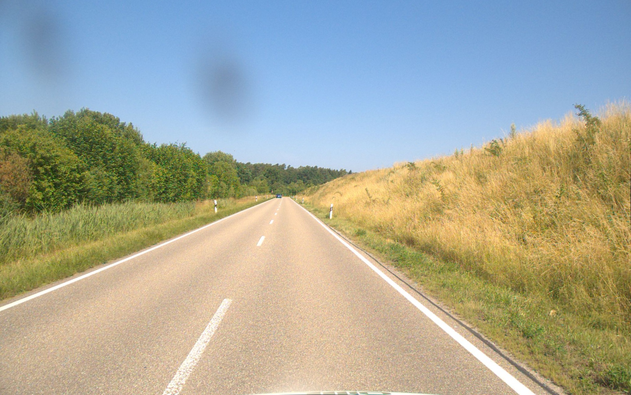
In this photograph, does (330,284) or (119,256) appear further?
(119,256)

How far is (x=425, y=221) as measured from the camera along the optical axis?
65.2ft

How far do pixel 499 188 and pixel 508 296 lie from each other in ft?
32.9

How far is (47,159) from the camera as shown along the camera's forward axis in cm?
2612

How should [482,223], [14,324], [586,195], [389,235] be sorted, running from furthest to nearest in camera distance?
[389,235] → [482,223] → [586,195] → [14,324]

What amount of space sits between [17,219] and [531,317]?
11.2 m

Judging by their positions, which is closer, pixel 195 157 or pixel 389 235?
pixel 389 235

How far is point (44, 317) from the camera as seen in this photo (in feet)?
21.5

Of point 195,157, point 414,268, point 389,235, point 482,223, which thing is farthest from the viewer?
point 195,157

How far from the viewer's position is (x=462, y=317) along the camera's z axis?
7.08m

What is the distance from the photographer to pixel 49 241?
13781mm

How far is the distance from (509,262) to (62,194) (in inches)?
974

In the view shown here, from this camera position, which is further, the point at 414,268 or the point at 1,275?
the point at 414,268

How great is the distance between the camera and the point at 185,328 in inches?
242

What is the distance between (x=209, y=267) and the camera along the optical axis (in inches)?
436

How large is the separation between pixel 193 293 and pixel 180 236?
10399 mm

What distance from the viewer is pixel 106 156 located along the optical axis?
3450 centimetres

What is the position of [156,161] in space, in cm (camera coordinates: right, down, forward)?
(-1583, -305, 5131)

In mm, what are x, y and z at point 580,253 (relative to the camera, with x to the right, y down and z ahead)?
(4372, 946, 8933)

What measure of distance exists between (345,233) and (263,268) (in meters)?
11.4

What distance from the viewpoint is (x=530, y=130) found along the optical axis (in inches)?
990

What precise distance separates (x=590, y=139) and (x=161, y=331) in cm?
1516

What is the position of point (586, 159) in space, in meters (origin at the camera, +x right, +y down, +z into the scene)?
(8.18, -1.03, 16.30)
